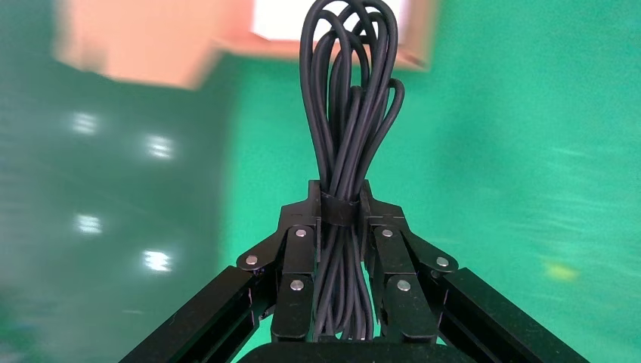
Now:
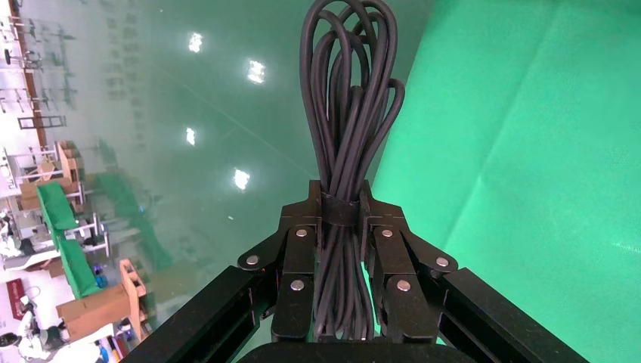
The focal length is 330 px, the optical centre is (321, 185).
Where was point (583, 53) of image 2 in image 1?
hidden
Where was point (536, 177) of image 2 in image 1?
hidden
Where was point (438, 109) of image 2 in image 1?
[241, 180]
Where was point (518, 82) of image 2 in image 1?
[296, 147]
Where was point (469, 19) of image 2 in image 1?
[245, 96]
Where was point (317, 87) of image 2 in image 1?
moved
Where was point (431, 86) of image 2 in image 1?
[231, 159]
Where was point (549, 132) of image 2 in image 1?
hidden
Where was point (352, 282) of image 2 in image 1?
moved
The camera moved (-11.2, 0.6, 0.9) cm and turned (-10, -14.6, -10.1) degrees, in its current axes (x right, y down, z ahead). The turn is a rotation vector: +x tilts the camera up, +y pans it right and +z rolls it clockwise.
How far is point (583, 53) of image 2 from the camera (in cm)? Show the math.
Match in image 1: hidden, so can't triangulate
Estimated depth ≈ 26.5 cm
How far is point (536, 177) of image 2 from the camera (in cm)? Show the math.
Match in image 1: hidden, so can't triangulate
Estimated depth ≈ 30.7 cm
